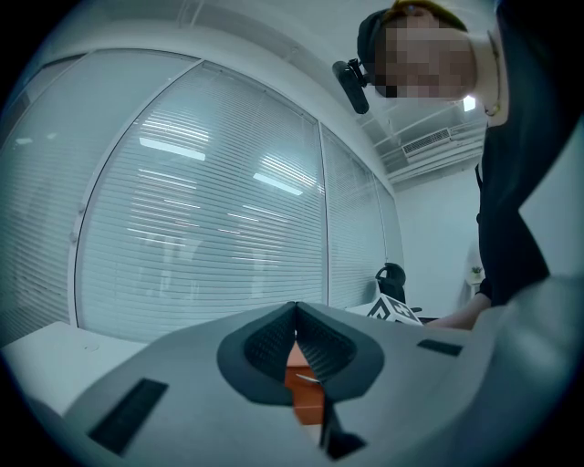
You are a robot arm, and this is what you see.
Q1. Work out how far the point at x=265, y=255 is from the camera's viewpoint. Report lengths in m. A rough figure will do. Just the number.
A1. 0.57

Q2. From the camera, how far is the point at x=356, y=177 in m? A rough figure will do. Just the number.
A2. 1.23

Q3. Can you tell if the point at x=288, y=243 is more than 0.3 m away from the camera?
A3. yes

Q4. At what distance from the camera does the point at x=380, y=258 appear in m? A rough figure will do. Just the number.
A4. 1.27

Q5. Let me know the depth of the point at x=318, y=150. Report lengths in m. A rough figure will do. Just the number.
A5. 0.93

